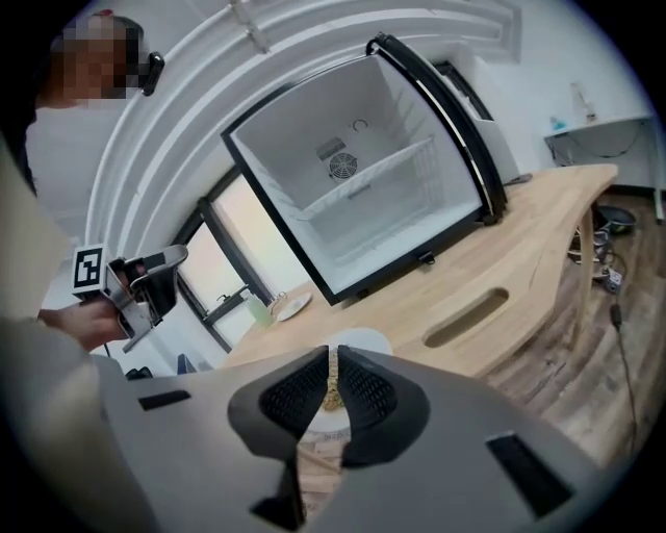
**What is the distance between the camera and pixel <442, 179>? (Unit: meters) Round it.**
approx. 0.31 m

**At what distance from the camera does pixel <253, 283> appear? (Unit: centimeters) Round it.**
approx. 120 cm

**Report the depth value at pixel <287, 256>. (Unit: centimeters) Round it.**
approx. 120 cm

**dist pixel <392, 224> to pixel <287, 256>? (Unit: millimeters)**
approx. 911 mm

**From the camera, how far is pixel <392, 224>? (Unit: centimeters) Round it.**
approx. 47 cm

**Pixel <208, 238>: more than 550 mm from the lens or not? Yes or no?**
yes

